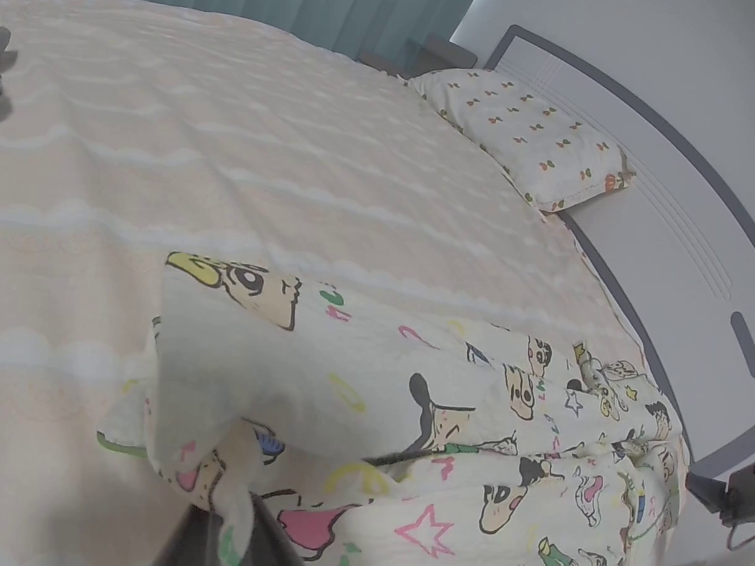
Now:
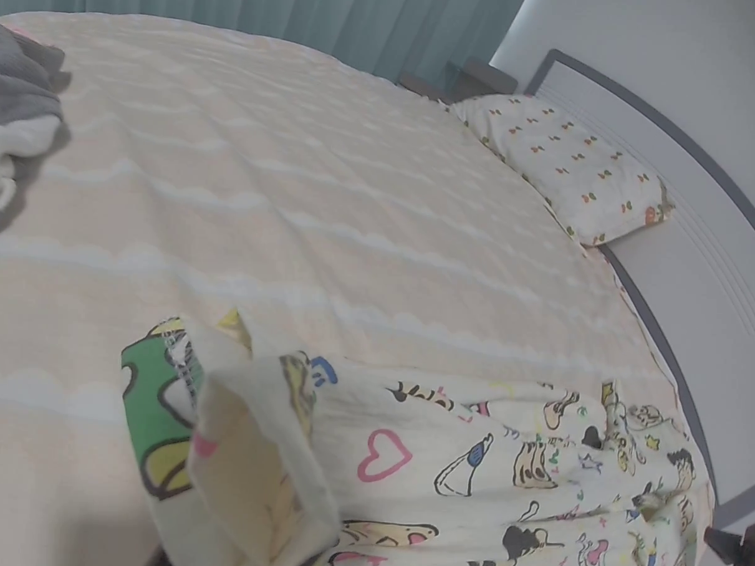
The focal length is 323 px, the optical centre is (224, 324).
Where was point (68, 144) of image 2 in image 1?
[8, 116]
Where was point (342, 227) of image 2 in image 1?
[281, 181]
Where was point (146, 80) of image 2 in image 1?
[91, 55]
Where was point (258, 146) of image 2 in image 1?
[200, 110]
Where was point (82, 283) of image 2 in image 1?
[11, 239]
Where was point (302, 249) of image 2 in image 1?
[236, 200]
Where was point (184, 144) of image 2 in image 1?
[123, 110]
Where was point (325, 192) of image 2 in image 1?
[266, 150]
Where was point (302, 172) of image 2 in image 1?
[243, 133]
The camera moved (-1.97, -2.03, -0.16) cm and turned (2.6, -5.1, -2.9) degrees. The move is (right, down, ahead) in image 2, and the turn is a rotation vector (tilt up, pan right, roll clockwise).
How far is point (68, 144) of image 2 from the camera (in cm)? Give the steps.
Same point in image 1: (8, 116)
Lens distortion: too large to triangulate
Depth ≈ 22.0 cm
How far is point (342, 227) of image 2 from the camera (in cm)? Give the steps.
Same point in image 1: (281, 181)
Lens distortion: too large to triangulate
Depth ≈ 22.4 cm
